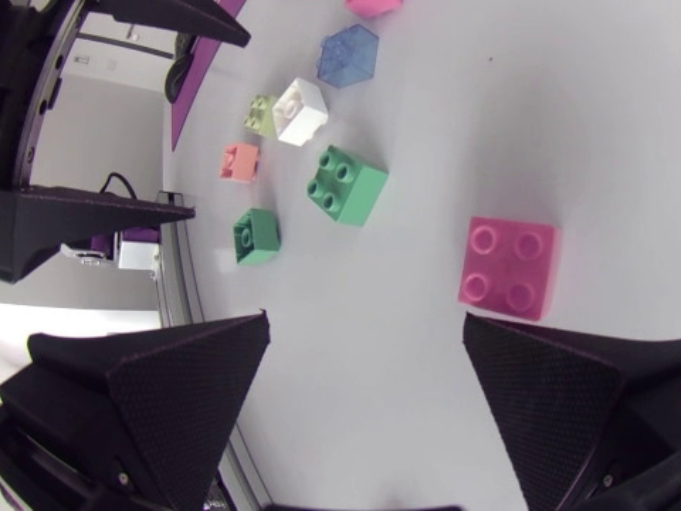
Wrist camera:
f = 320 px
the small red brick at column 510, row 266 ↔ the spot at column 582, row 278 distance: 3 cm
depth of the spot at column 156, row 476: 5 cm
the small red brick at column 510, row 266 distance from viewpoint: 9 cm
depth offset the spot at column 427, row 440 relative to the spot at column 528, row 422: 7 cm
nearer to lens (the spot at column 548, row 257 / the spot at column 318, row 280): the spot at column 548, row 257
the spot at column 590, row 85 depth: 8 cm
